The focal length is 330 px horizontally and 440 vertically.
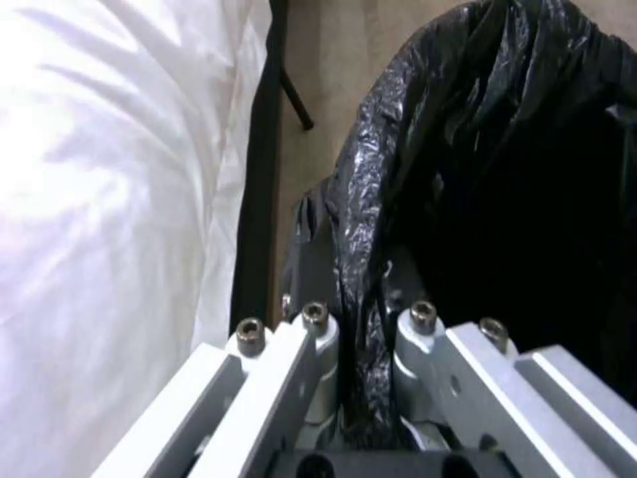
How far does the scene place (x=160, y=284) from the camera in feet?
0.82

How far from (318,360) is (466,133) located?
0.358 feet

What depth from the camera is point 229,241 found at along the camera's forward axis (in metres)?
0.36

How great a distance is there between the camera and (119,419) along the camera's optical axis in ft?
0.65

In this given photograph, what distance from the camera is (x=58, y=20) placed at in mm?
225

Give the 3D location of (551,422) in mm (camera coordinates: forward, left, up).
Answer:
(65, -48, -28)

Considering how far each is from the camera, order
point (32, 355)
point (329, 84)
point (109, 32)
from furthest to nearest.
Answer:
point (329, 84), point (109, 32), point (32, 355)

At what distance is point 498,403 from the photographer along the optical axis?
0.07 m

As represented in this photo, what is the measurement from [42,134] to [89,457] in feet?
0.48

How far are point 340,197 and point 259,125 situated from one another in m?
0.42

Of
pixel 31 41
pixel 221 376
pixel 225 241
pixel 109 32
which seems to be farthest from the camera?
pixel 225 241

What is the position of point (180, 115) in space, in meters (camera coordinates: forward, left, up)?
(0.310, 0.130, 0.088)

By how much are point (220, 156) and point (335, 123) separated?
56.3 centimetres

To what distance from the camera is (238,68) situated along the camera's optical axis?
1.413 feet

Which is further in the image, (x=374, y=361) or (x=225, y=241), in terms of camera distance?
(x=225, y=241)

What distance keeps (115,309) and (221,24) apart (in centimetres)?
29.6

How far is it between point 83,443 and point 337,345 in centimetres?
16.7

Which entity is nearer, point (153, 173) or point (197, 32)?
point (153, 173)

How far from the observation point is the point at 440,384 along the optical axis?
9.1 cm

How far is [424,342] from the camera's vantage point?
93 mm

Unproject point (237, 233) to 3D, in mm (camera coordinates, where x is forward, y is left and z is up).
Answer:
(403, 97, 5)

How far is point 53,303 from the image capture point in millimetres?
183

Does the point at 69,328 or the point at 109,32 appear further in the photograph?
the point at 109,32
